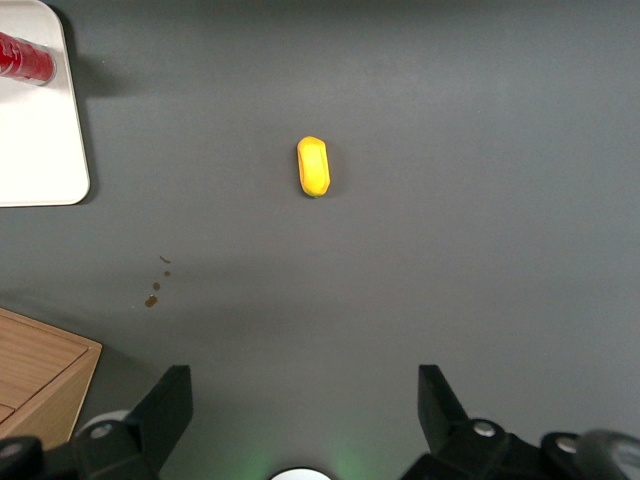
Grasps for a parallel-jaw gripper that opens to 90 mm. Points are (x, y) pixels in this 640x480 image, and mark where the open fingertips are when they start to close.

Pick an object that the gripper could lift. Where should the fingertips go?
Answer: [[293, 168], [334, 164]]

